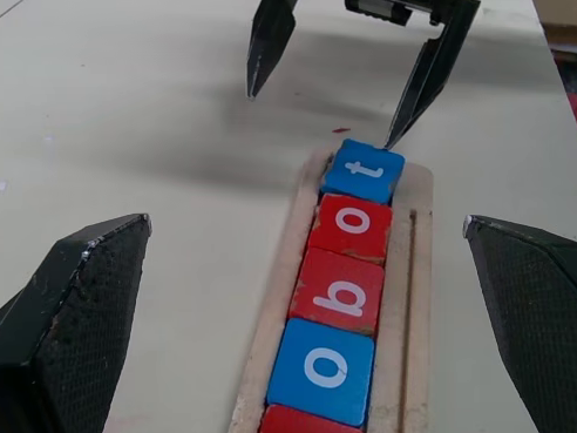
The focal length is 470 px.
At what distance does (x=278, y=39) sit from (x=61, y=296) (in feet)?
0.64

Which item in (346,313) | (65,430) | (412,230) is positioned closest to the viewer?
(65,430)

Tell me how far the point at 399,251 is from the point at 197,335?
0.276ft

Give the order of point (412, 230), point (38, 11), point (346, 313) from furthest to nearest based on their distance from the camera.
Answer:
point (38, 11)
point (412, 230)
point (346, 313)

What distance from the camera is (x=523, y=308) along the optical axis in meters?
0.08

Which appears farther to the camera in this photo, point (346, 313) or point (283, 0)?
point (283, 0)

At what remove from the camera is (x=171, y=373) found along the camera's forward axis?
15.5 cm

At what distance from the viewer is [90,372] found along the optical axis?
0.233 ft

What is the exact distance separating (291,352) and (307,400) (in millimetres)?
16

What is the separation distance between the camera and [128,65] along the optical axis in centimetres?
27.6

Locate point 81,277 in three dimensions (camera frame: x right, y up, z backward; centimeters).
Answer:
(-3.1, -0.9, -6.9)

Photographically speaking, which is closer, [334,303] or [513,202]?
[334,303]

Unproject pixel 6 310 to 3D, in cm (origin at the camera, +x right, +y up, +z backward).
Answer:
(-4.0, -1.3, -6.3)

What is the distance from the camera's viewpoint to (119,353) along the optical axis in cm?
8.3

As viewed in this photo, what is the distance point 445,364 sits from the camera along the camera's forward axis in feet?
0.52

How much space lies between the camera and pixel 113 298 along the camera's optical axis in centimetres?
8.0

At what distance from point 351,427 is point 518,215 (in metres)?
0.13

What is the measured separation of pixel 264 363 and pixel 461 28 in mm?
162

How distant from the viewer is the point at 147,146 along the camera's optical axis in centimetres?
22.9

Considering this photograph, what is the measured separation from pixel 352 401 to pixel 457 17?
0.541 feet

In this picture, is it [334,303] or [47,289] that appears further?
[334,303]

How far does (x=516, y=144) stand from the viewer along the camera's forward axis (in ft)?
0.80

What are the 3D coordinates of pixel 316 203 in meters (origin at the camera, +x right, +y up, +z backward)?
(0.012, 0.006, -0.206)
